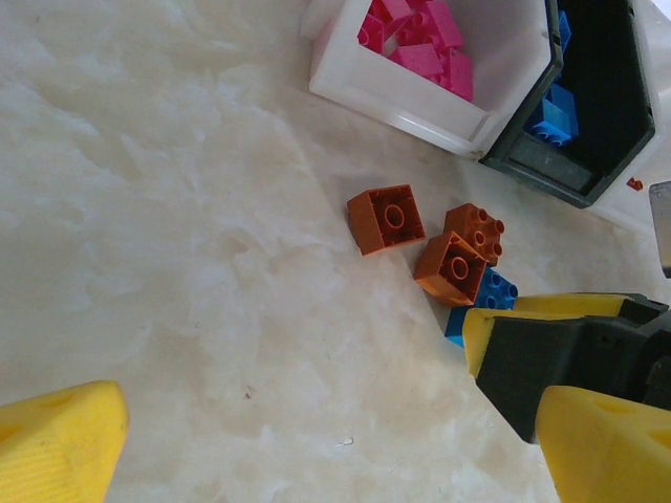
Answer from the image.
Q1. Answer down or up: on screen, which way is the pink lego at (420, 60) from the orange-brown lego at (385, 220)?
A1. Up.

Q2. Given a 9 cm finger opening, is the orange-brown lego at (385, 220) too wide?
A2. No.

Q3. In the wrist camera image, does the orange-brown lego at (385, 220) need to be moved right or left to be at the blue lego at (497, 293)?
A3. Right.

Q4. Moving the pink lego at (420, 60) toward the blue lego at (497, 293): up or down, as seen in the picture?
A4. Down.

